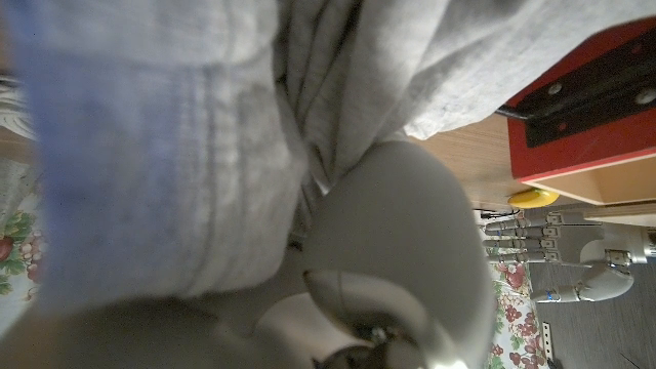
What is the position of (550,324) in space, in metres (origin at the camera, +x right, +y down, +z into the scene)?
(1.532, 0.836, 1.534)

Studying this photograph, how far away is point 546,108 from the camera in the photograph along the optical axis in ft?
0.577

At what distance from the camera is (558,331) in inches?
59.03

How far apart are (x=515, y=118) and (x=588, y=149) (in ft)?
0.163

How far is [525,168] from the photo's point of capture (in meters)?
0.190

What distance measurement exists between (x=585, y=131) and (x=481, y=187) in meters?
0.462

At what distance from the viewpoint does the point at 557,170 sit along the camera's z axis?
17.2 centimetres

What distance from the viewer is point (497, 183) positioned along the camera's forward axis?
53.7 centimetres

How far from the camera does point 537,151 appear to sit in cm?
18.3

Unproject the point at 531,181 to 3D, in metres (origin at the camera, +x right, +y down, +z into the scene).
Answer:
(0.179, -0.007, 0.196)

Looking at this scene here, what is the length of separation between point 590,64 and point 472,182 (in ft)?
1.354

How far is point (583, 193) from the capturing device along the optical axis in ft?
0.724

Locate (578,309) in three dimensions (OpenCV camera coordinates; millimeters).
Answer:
(1609, 693, 1437)

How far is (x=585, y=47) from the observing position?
0.167 metres

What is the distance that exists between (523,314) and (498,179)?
0.721m

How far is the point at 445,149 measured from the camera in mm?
359
